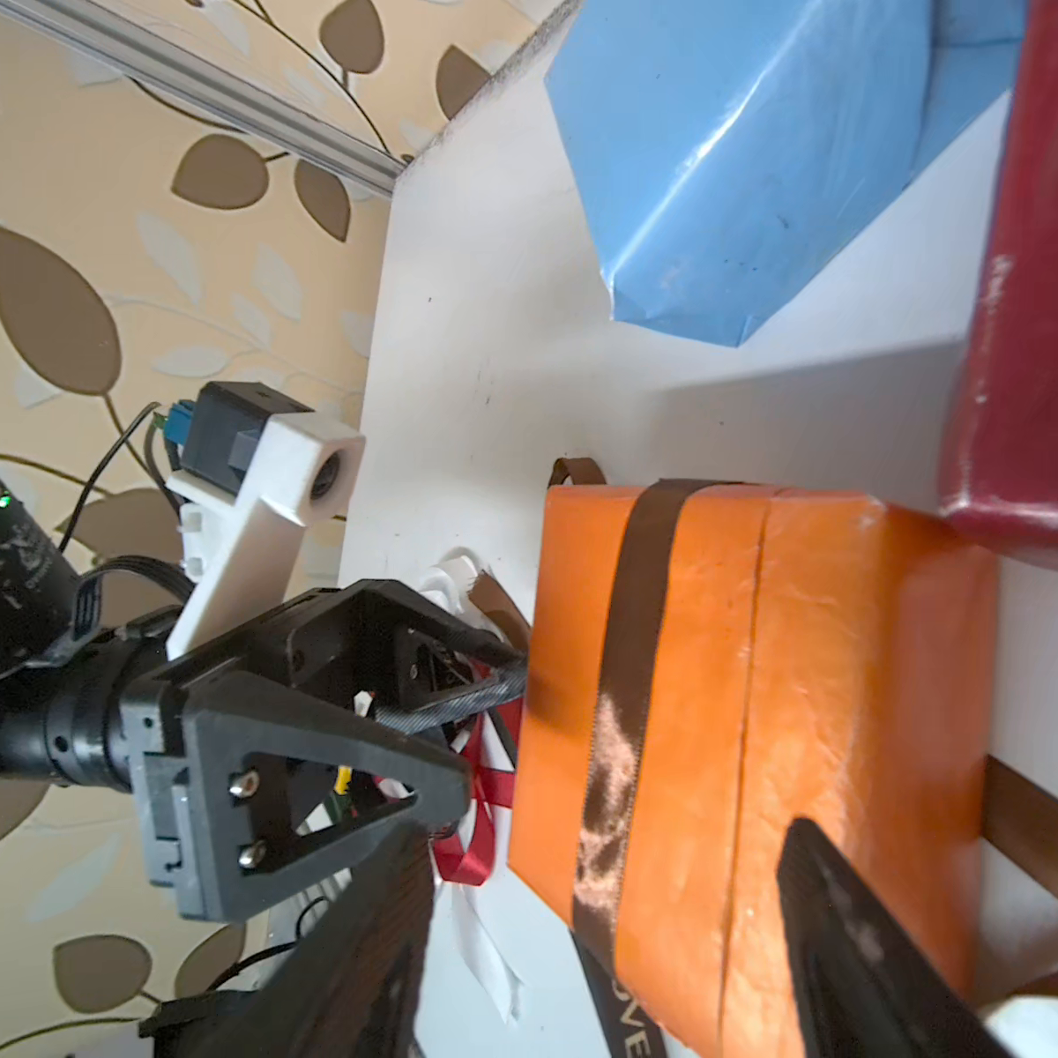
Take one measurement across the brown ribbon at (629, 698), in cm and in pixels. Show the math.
Physical size ≈ 13.5 cm
Edges: (578, 939), (676, 480)
Size in the image = √((676 − 578)² + (939 − 480)²) = 469 px
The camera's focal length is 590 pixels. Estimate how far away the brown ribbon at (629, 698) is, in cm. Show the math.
Distance = focal length × physical size ÷ size in the image = 590 × 13.5 ÷ 469 = 17.0 cm
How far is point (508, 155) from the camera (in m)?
0.454
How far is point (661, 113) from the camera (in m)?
0.199
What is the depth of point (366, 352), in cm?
78.8
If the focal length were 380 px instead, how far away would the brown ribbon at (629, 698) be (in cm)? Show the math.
Distance = focal length × physical size ÷ size in the image = 380 × 13.5 ÷ 469 = 10.9 cm
